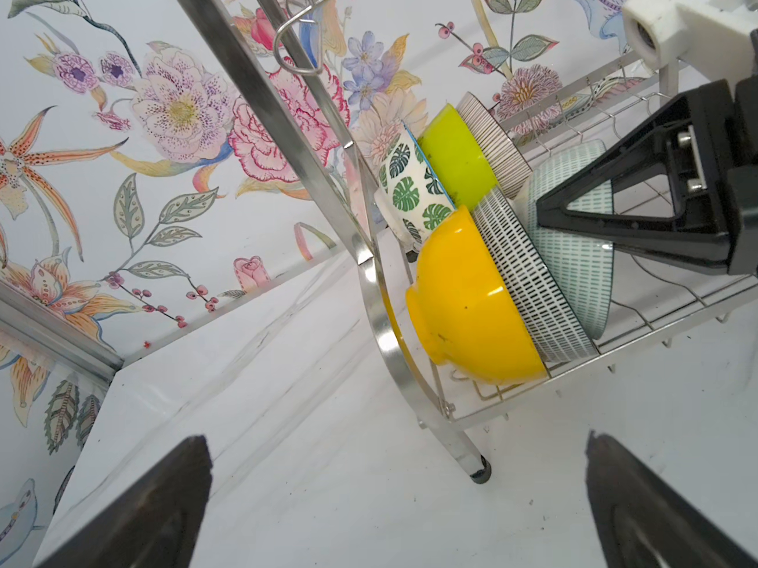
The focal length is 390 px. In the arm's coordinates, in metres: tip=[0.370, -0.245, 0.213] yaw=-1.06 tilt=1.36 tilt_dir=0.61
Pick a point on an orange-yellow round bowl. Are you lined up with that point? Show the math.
Orange-yellow round bowl: at (471, 331)
Spot straight below the gripper: below the picture
Gap right in the picture ≈ 0.009 m
Gap up in the picture ≈ 0.089 m
Picture right, in the arm's axes = (cos(yaw), sin(yaw)) = (cos(-1.06), sin(-1.06)) = (0.489, -0.872)
Picture up, in the arm's axes = (-sin(yaw), cos(yaw)) = (0.872, 0.489)
Move = gap right × picture right + gap up × picture up = 0.009 × (0.489, -0.872) + 0.089 × (0.872, 0.489) = (0.082, 0.036) m
New position = tip + move = (0.370, -0.245) + (0.082, 0.036) = (0.452, -0.209) m
Length of the move = √(0.082² + 0.036²) = 0.090 m
Lined up (within 0.02 m)? 0.090 ≥ 0.02, so no
